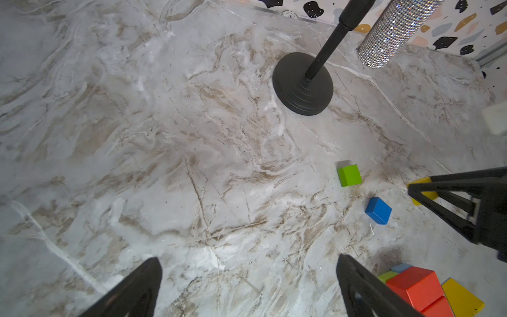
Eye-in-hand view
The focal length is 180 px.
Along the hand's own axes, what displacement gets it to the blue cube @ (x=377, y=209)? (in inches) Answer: 8.1 in to the right, then 3.8 in down, then 6.4 in forward
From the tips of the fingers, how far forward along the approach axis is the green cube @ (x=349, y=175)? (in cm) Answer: 18.8 cm
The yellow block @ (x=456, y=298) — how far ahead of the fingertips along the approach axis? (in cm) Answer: 10.1 cm
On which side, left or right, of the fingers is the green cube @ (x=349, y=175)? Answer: right
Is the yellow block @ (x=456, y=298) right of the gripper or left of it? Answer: right
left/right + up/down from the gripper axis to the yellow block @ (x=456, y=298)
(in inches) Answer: 13.1 in to the right, then 8.5 in down
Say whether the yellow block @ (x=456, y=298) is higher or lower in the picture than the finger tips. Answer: lower
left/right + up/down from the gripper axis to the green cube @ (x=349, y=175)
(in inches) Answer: 6.4 in to the right, then 2.1 in down
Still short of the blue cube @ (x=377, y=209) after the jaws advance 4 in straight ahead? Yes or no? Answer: yes
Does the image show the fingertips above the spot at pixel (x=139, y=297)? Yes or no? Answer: yes
